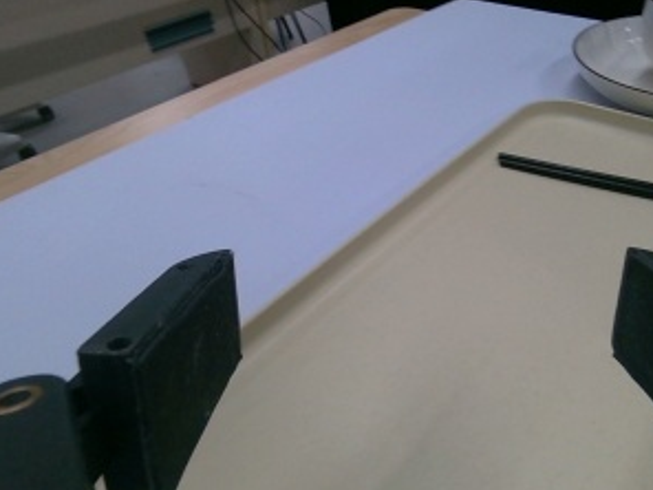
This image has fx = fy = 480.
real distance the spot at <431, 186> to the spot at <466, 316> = 9.4 cm.
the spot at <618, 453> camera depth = 15.6 cm.
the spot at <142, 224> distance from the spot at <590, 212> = 26.1 cm.
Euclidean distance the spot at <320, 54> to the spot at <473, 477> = 46.6 cm.
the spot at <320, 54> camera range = 52.2 cm.
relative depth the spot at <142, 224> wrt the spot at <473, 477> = 14.2 cm.
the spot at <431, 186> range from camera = 27.7 cm.
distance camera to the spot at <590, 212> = 25.0 cm.
